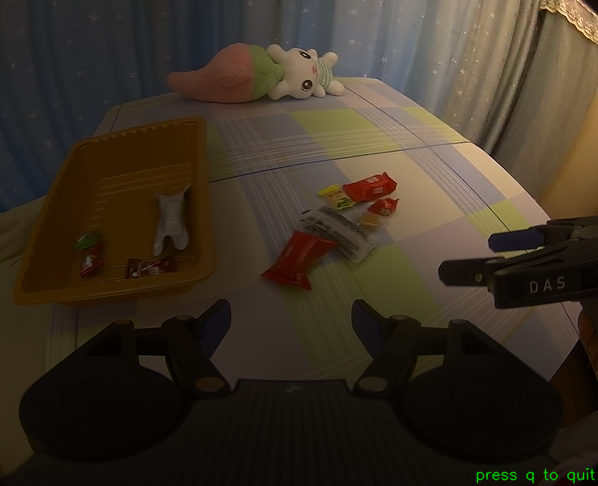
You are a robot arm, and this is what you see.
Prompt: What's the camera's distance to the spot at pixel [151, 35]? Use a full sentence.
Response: From the lens, the spot at pixel [151, 35] is about 51.5 cm away.

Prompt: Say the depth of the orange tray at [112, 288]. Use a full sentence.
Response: The orange tray at [112, 288] lies at roughly 18.3 cm from the camera.

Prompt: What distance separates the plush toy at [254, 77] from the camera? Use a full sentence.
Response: The depth of the plush toy at [254, 77] is 47.6 cm.

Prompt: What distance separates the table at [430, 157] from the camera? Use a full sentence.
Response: Measured from the camera, the table at [430, 157] is 45.5 cm away.

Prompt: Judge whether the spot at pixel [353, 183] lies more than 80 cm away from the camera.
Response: No

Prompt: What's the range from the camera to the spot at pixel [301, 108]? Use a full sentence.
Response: The camera's distance to the spot at pixel [301, 108] comes out to 54.1 cm.

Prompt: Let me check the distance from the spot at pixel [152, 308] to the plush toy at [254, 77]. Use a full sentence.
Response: The distance from the spot at pixel [152, 308] to the plush toy at [254, 77] is 45.1 cm.

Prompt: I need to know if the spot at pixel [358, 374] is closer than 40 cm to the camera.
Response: Yes

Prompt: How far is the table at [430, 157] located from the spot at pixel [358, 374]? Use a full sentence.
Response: The actual distance between the table at [430, 157] and the spot at pixel [358, 374] is close to 41.0 cm.

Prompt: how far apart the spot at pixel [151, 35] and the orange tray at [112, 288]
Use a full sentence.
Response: The straight-line distance between the spot at pixel [151, 35] and the orange tray at [112, 288] is 69.4 cm.

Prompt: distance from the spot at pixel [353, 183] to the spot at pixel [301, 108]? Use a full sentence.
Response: The distance of the spot at pixel [353, 183] from the spot at pixel [301, 108] is about 26.8 cm.

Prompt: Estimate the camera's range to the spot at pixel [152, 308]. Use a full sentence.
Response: The estimated depth of the spot at pixel [152, 308] from the camera is 24.2 cm.

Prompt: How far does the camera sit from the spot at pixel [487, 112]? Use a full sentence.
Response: Along the camera's viewing axis, the spot at pixel [487, 112] is 103.4 cm out.

